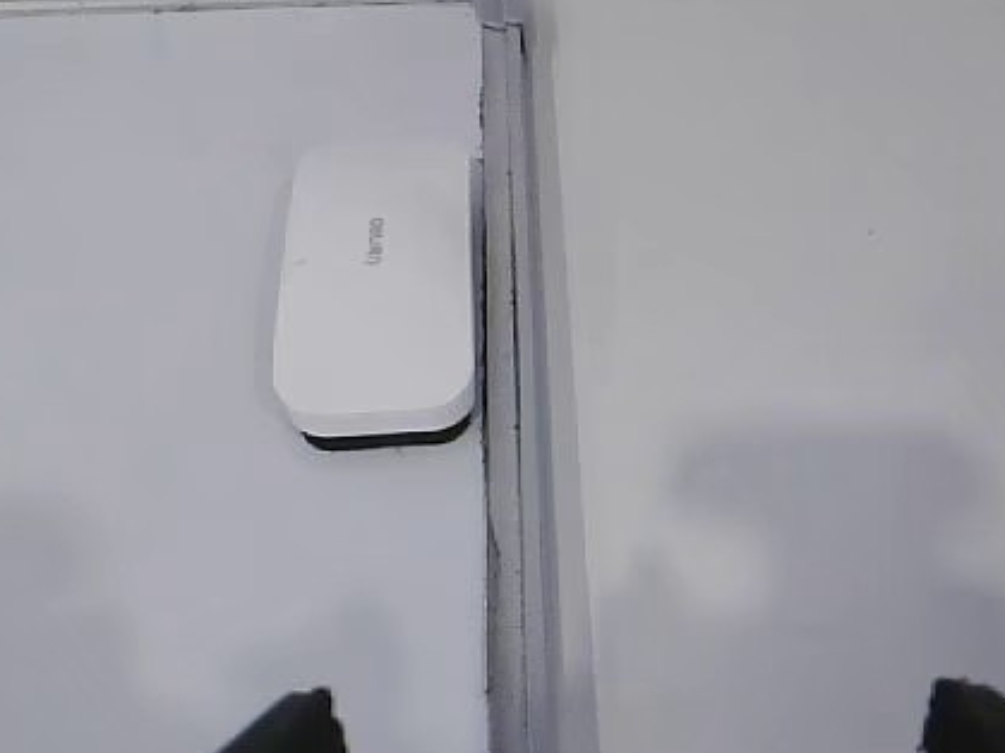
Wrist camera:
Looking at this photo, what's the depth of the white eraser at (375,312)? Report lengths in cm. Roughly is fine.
about 37 centimetres
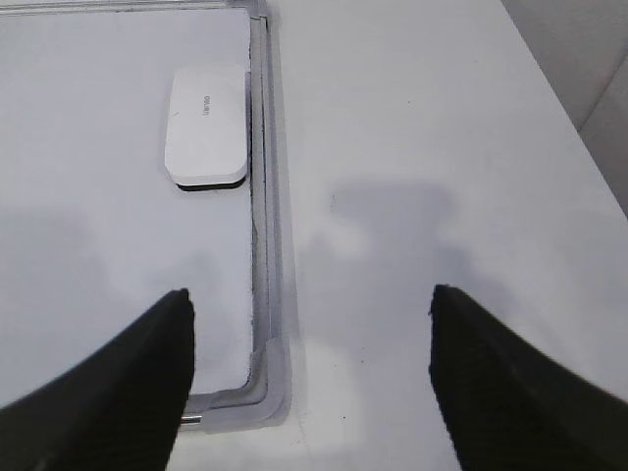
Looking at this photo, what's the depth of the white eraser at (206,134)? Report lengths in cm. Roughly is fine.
about 37 centimetres
